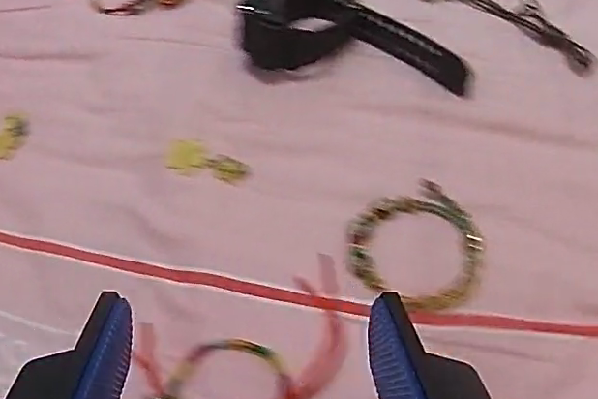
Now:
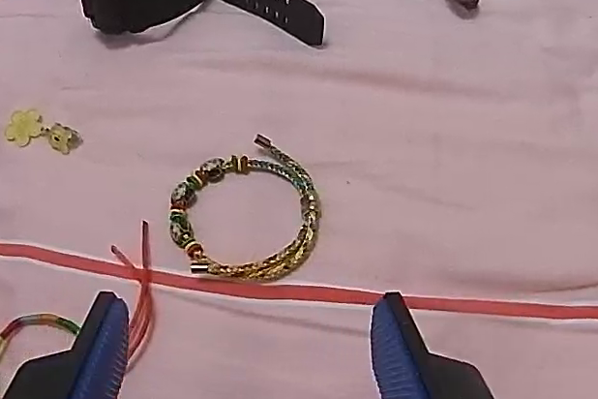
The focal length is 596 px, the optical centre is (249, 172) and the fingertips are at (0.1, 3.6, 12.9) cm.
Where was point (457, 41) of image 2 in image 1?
[577, 97]
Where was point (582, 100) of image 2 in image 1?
out of view
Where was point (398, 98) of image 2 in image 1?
[534, 149]
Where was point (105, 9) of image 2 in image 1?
[271, 48]
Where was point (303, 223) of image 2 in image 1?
[468, 260]
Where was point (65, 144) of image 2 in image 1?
[232, 176]
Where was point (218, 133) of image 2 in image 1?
[384, 174]
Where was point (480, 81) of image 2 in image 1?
out of view
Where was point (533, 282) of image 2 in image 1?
out of view
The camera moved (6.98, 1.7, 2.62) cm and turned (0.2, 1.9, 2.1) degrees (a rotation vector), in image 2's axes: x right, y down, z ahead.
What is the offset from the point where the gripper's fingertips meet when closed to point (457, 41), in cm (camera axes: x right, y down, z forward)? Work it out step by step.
In image 1: (577, 97)
Lens distortion: too large to triangulate
Depth by eye ≈ 27.4 cm
Right of the camera ≈ 10.1 cm
Down from the camera ≈ -6.4 cm
Offset = (right, down, depth) - fingertips = (10.1, -6.4, 27.4) - (0.1, 3.6, 12.9) = (10.0, -10.0, 14.5) cm
Between the fingers? no
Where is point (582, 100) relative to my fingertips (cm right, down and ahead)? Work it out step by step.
In image 1: out of view, so can't triangulate
Depth by eye ≈ 24.5 cm
Right of the camera ≈ 15.5 cm
Down from the camera ≈ -3.4 cm
Offset = (right, down, depth) - fingertips = (15.5, -3.4, 24.5) - (0.1, 3.6, 12.9) = (15.4, -7.0, 11.6) cm
Between the fingers? no
